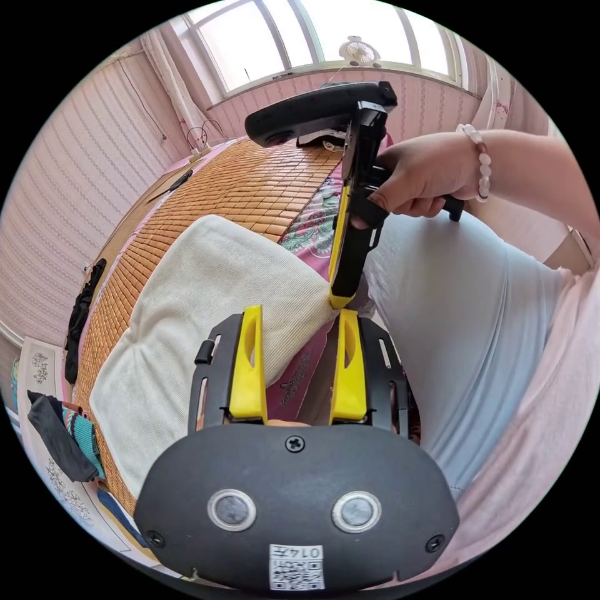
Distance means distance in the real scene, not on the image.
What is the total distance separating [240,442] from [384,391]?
6.1cm

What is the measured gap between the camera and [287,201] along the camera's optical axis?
1.336 feet

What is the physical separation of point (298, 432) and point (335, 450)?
0.014 metres

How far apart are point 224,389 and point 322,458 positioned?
0.049m

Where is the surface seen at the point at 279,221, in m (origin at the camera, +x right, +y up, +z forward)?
(-0.052, 0.194, 0.378)

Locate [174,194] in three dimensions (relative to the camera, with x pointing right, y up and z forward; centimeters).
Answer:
(-73.1, 63.6, 72.6)

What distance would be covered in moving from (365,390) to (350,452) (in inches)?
1.19

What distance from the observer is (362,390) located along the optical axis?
2.72 inches

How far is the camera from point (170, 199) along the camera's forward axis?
28.07 inches

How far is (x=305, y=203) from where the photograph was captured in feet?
1.278

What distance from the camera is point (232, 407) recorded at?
0.061m

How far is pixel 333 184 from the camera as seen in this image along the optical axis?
0.414 m

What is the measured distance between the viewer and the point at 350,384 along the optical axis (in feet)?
0.235

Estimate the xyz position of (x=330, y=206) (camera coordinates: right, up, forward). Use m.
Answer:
(0.069, 0.240, 0.385)

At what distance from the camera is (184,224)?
1.694 feet

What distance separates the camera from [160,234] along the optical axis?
553 millimetres
